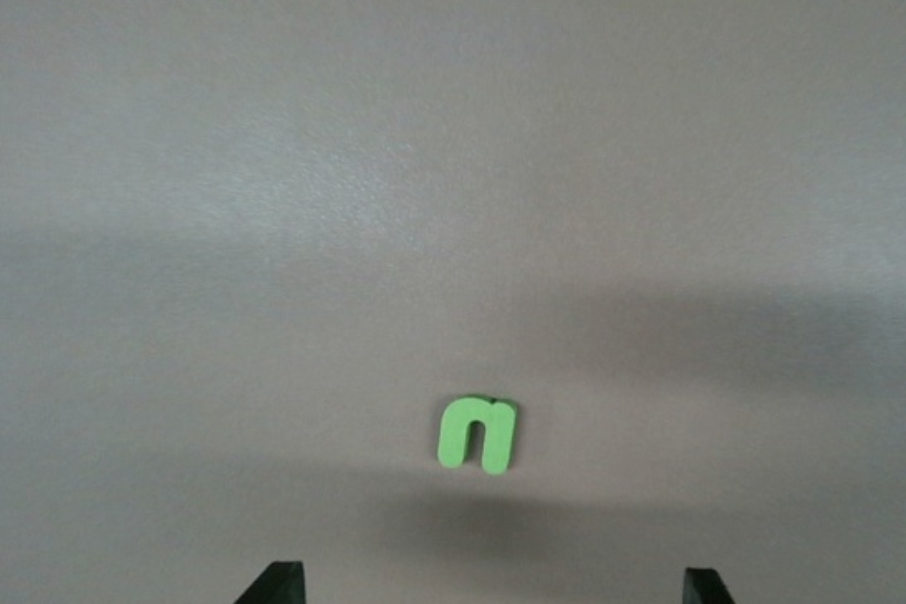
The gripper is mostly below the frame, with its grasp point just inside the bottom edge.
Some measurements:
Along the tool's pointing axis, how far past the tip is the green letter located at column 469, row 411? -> 4.9 cm
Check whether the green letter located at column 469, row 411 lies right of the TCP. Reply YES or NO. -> NO
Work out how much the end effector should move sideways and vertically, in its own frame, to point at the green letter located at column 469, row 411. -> 1.1 cm left and 4.0 cm up
